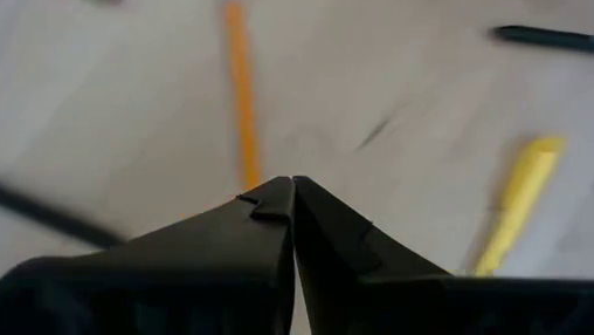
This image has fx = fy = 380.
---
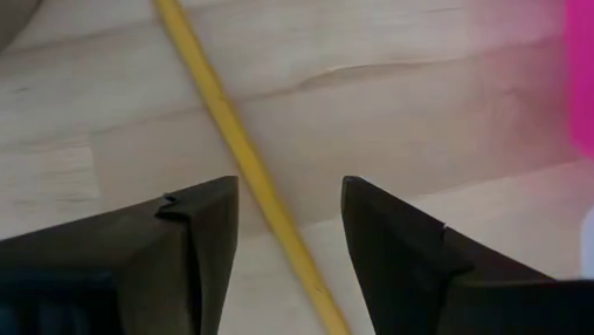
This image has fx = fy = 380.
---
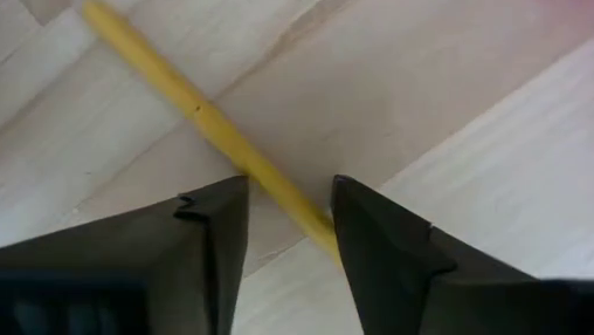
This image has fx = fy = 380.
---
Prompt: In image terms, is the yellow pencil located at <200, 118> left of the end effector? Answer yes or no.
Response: Yes.

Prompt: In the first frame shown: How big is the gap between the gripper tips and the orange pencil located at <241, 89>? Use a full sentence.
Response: The straight-line distance between the gripper tips and the orange pencil located at <241, 89> is 106 millimeters.

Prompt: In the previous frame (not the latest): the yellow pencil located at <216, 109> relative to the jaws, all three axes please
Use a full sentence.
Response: In gripper coordinates, the offset from the fingertips to the yellow pencil located at <216, 109> is 19 millimeters left, 17 millimeters up and 27 millimeters forward.

